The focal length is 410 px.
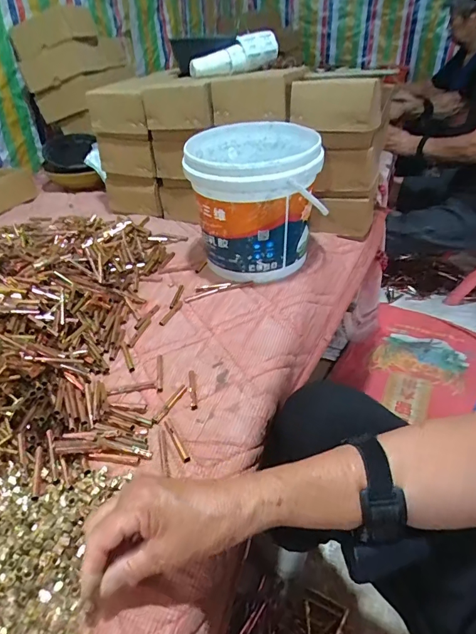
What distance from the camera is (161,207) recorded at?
0.86 metres

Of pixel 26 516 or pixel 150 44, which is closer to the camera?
pixel 26 516

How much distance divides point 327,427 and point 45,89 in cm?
108.6

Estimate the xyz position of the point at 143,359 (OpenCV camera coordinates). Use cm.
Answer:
(-12.5, 5.7, 53.4)

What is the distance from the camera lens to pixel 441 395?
1.08 m

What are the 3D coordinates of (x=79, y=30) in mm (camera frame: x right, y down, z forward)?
(-372, -673, 954)

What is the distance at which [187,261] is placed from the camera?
72.0cm

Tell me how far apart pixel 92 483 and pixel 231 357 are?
0.22 m

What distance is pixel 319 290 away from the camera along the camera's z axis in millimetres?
665

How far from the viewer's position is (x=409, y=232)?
3.993ft

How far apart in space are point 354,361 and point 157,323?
0.71 meters

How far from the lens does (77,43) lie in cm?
95.4

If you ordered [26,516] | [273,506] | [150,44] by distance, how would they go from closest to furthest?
[273,506], [26,516], [150,44]

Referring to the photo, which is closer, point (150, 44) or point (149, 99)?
point (149, 99)

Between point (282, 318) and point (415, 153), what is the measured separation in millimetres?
1018

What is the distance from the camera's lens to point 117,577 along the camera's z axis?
297 millimetres

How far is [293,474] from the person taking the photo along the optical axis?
0.34 metres

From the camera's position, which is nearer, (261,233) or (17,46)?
(261,233)

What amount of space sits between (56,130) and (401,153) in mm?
1038

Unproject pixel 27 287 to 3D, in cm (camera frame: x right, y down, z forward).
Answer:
(-30.1, -4.2, 57.7)

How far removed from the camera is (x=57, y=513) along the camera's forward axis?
1.176ft

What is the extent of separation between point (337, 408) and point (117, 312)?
0.35 metres

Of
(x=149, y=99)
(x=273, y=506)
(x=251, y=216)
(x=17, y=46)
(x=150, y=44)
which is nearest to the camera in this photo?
(x=273, y=506)
